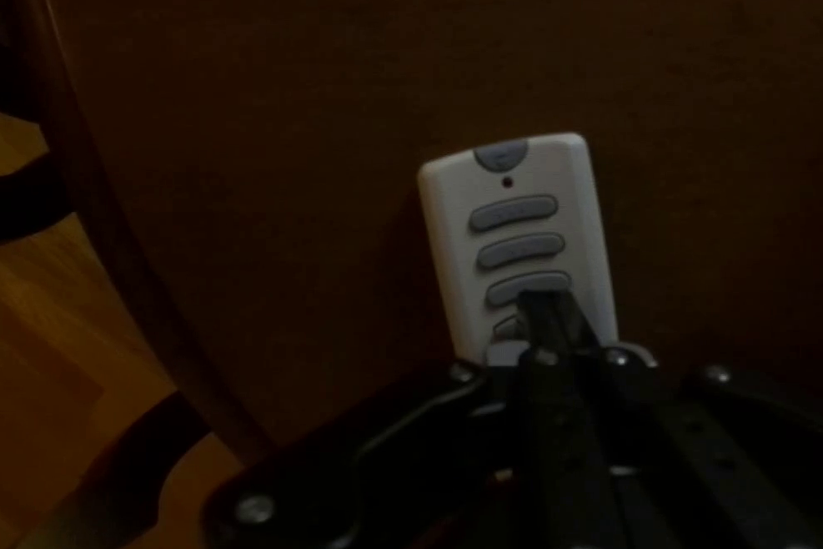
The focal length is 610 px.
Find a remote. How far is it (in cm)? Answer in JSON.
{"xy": [509, 191], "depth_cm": 17.5}
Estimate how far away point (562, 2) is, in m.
0.18
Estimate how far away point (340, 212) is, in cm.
19.7
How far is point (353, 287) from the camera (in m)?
0.20
